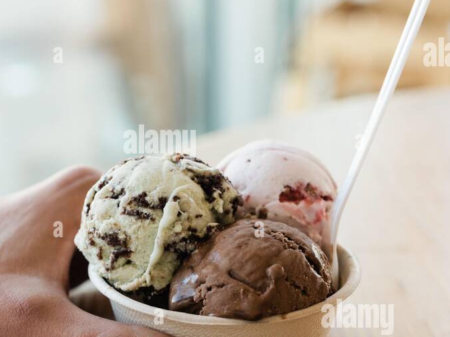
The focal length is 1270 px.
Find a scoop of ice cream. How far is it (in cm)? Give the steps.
Pixel: (251, 273)
Edges: (170, 288), (328, 262)
Size in the image = √((328 − 170)² + (288 − 262)²) = 160 px
Actual size ≈ 6.1 cm
Depth = focal length × actual size / size in the image = 1270 × 6.1 / 160 = 48.4 cm
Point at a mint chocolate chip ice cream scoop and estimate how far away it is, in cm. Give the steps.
Pixel: (153, 217)
Edges: (88, 258), (222, 174)
Size in the image = √((222 − 88)² + (258 − 174)²) = 158 px
Actual size ≈ 6.3 cm
Depth = focal length × actual size / size in the image = 1270 × 6.3 / 158 = 50.6 cm
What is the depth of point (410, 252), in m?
0.666
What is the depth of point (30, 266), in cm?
54.0
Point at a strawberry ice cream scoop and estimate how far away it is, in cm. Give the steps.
Pixel: (283, 186)
Edges: (232, 152), (328, 217)
Size in the image = √((328 − 232)² + (217 − 152)²) = 116 px
Actual size ≈ 4.9 cm
Depth = focal length × actual size / size in the image = 1270 × 4.9 / 116 = 53.6 cm
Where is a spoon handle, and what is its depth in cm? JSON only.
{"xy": [388, 88], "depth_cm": 49.9}
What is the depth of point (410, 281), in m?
0.631
